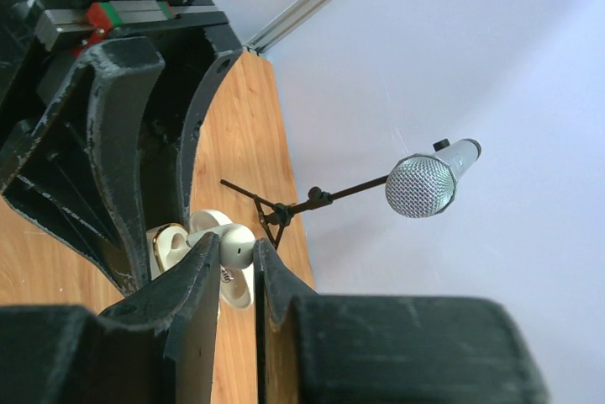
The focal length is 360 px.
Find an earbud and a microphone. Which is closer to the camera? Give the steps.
Earbud: pixel (235, 235), depth: about 14.1 cm
Microphone: pixel (426, 174), depth: about 25.6 cm
Comparison: 14.1 < 25.6
Answer: earbud
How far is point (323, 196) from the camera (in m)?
0.55
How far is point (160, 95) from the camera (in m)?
0.15
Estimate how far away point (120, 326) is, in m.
0.04
